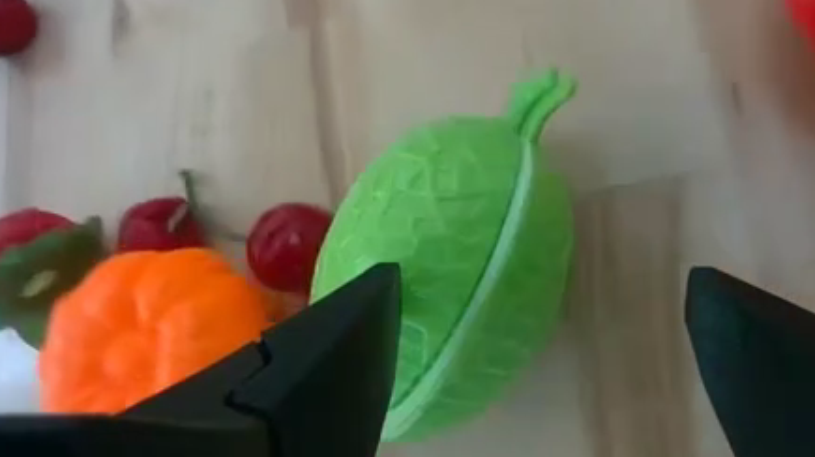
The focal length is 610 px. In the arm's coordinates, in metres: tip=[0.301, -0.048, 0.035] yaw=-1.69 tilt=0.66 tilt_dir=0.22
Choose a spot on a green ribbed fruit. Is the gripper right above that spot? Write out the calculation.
Green ribbed fruit: pixel (458, 278)
Spot straight below the gripper: (552, 294)
Gap right in the picture ≈ -0.014 m
Gap up in the picture ≈ 0.002 m
Picture right, in the arm's axes = (cos(yaw), sin(yaw)) = (cos(-1.69), sin(-1.69)) = (-0.119, -0.993)
Picture up, in the arm's axes = (-sin(yaw), cos(yaw)) = (0.993, -0.119)
Move = gap right × picture right + gap up × picture up = -0.014 × (-0.119, -0.993) + 0.002 × (0.993, -0.119) = (0.004, 0.014) m
New position = tip + move = (0.301, -0.048) + (0.004, 0.014) = (0.305, -0.034) m
Distance to move = √(0.004² + 0.014²) = 0.015 m
Lined up (within 0.02 m)? 0.015 < 0.02, so yes
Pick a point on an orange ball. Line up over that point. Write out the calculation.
Orange ball: pixel (150, 328)
Spot straight below the gripper: (552, 294)
Gap right in the picture ≈ -0.088 m
Gap up in the picture ≈ -0.006 m
Picture right, in the arm's axes = (cos(yaw), sin(yaw)) = (cos(-1.69), sin(-1.69)) = (-0.119, -0.993)
Picture up, in the arm's axes = (-sin(yaw), cos(yaw)) = (0.993, -0.119)
Move = gap right × picture right + gap up × picture up = -0.088 × (-0.119, -0.993) + (-0.006) × (0.993, -0.119) = (0.005, 0.088) m
New position = tip + move = (0.301, -0.048) + (0.005, 0.088) = (0.306, 0.040) m
Distance to move = √(0.005² + 0.088²) = 0.088 m
Lined up to begin with (within 0.02 m)? 0.088 ≥ 0.02, so no
